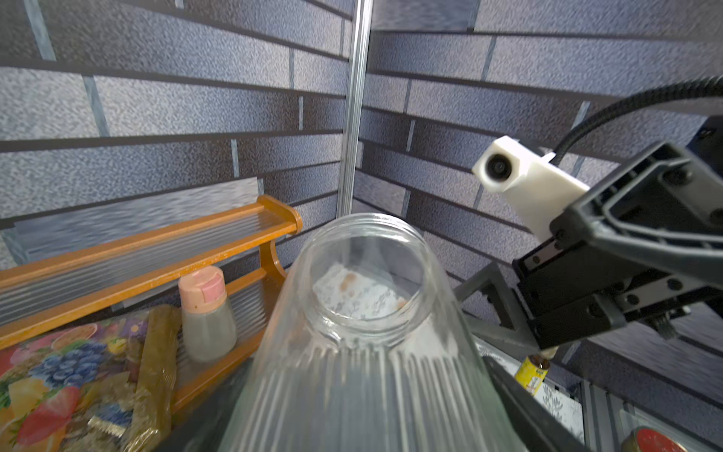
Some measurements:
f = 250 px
<question>What's the distance to the point at (172, 127) from the camera position, in cm?</question>
<answer>42.0</answer>
<question>What's the distance to the point at (112, 297) from the camera position, in cm?</question>
<answer>24.1</answer>
<question>Work out how far the point at (653, 353) is from the camera's viewpoint. [cm]</question>
<answer>50.7</answer>
<question>I want to know how far the point at (208, 89) is from the camera. [cm]</question>
<answer>44.6</answer>
<question>What's the range from the camera to the point at (78, 86), in cm?</question>
<answer>32.7</answer>
<question>What's the z-distance of the point at (551, 236) from the camera, in cm?</question>
<answer>18.5</answer>
<question>Quick one: depth of the point at (552, 265), in cm?</question>
<answer>17.6</answer>
